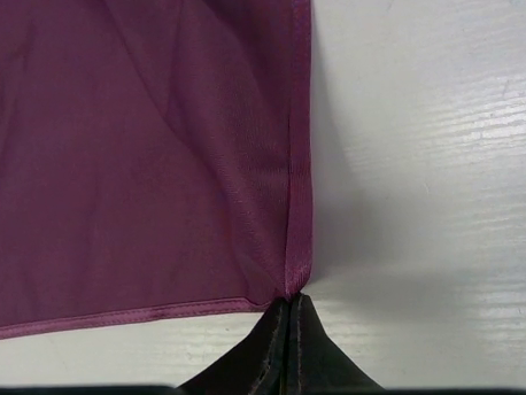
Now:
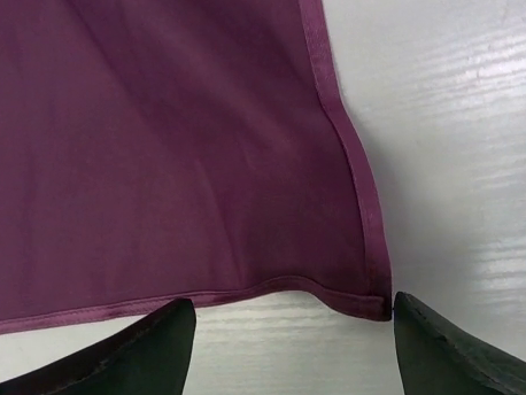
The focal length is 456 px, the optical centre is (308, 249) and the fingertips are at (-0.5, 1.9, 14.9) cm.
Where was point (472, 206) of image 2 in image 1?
[473, 244]
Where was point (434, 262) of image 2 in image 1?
[435, 291]
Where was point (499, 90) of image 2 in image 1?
[498, 149]
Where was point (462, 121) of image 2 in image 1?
[467, 172]
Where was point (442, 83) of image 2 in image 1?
[452, 141]
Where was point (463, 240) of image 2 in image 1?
[463, 273]
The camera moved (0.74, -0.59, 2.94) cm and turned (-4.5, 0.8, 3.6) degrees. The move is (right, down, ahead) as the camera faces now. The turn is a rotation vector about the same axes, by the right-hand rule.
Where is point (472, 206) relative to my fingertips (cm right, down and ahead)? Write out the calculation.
In image 1: (473, 244)
Lens distortion: small
Without the rotation = (473, 244) rotated by (4.5, -0.8, -3.6) degrees = (465, 198)
Shift in y = 198 - 206 = -8 px, too small to triangulate
Depth by eye ≈ 16.4 cm
Right of the camera = (x - centre x) * depth / focal length = (472 - 308) * 16.4 / 456 = 5.9 cm
Down from the camera = (y - centre y) * depth / focal length = (206 - 249) * 16.4 / 456 = -1.5 cm
Offset = (right, down, depth) - fingertips = (5.9, -1.5, 16.4) - (-0.5, 1.9, 14.9) = (6.4, -3.4, 1.5) cm
If I closed now, would that point be between the fingertips? no
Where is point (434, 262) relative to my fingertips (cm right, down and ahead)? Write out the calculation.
In image 1: (435, 291)
Lens distortion: small
Without the rotation = (435, 291) rotated by (4.5, -0.8, -3.6) degrees = (429, 247)
Shift in y = 247 - 262 = -15 px
Pixels from centre = 247 - 249 = -2 px
Depth = (focal length * move down - pixels from centre * move ahead) / shift = (456 * (-0.59) - (-2) * 2.94) / (-15) = (-269.04 - (-5.88)) / (-15) = -263.16 / (-15) = 17.5 cm
Right of the camera = (x - centre x) * depth / focal length = (434 - 308) * 17.5 / 456 = 4.8 cm
Down from the camera = (y - centre y) * depth / focal length = (262 - 249) * 17.5 / 456 = 0.5 cm
Offset = (right, down, depth) - fingertips = (4.8, 0.5, 17.5) - (-0.5, 1.9, 14.9) = (5.3, -1.4, 2.6) cm
If I closed now, would that point be between the fingertips? no
